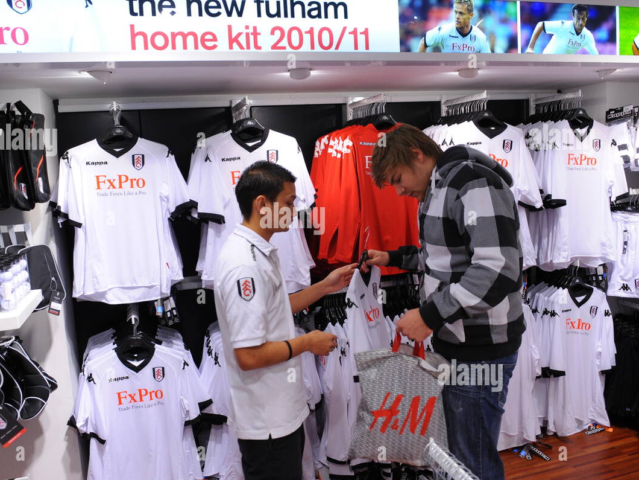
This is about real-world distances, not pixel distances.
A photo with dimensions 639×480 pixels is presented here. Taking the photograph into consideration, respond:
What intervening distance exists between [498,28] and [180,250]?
2558mm

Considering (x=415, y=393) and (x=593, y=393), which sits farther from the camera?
(x=593, y=393)

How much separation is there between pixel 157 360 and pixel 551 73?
3.11 meters

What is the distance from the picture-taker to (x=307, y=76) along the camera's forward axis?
113 inches

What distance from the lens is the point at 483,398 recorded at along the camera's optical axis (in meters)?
2.09

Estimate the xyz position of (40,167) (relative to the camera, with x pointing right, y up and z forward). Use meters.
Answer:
(-1.47, 0.38, 2.65)

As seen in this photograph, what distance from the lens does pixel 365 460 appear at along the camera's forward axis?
10.6 ft

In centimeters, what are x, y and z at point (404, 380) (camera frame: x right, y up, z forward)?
(35, -58, 214)

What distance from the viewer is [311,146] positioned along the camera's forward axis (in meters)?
3.74

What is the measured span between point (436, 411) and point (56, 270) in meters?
2.07

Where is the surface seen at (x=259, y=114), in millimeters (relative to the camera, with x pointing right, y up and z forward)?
(-425, 882, 3642)

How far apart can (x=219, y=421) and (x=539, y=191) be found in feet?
8.56

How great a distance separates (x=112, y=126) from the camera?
3175mm

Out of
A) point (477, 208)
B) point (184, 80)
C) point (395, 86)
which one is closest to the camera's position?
point (477, 208)

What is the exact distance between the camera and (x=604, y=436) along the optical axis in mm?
3903

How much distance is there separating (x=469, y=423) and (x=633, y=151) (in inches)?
111

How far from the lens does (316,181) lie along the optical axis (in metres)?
3.44

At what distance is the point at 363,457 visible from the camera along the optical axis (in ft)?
7.35

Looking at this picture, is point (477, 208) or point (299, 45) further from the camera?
point (299, 45)

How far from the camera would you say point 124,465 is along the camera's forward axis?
2.96 meters

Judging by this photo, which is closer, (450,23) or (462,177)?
(462,177)

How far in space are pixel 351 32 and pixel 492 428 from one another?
2324 mm

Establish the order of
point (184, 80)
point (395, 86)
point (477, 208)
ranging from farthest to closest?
point (395, 86), point (184, 80), point (477, 208)
